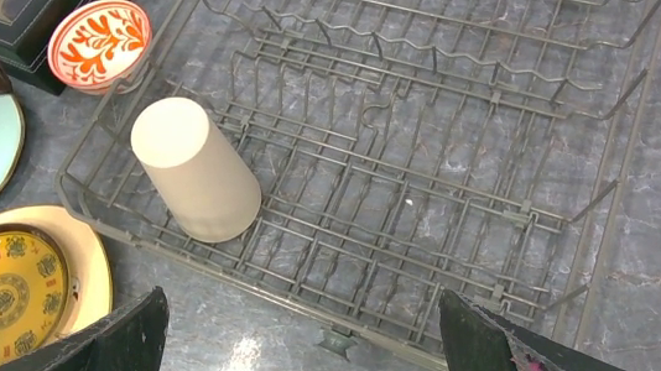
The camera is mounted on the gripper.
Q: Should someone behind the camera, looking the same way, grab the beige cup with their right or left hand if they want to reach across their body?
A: right
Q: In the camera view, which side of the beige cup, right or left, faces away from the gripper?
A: left
